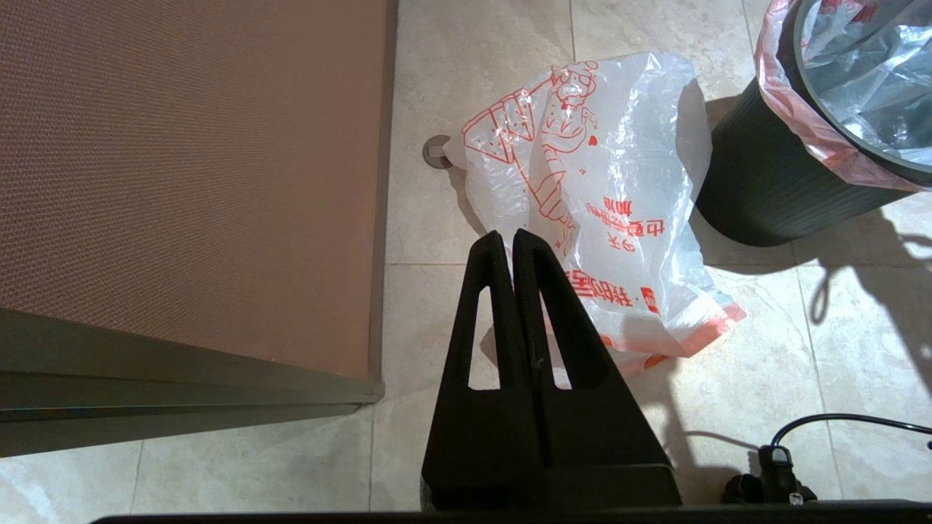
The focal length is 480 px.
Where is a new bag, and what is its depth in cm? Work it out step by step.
Pixel: (604, 190)
Edges: (537, 77), (700, 350)
Span in the image = sqrt((700 - 537)^2 + (350 - 77)^2) = 318 px
Actual span: about 40.6 cm
Depth = focal length * actual span / span in the image = 480 * 40.6 / 318 = 61.3 cm
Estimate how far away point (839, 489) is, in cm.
61.9
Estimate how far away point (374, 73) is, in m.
0.665
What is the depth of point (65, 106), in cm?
17.2
